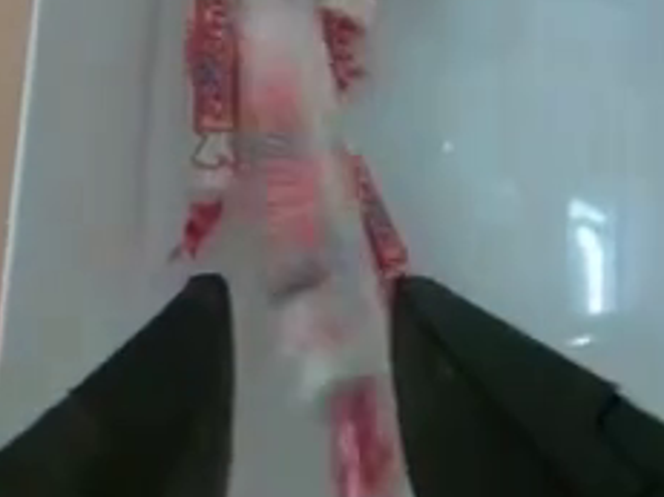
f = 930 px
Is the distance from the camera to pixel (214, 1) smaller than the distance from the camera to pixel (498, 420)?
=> no
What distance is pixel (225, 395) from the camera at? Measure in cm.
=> 9.0
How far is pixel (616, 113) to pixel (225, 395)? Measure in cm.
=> 12.7
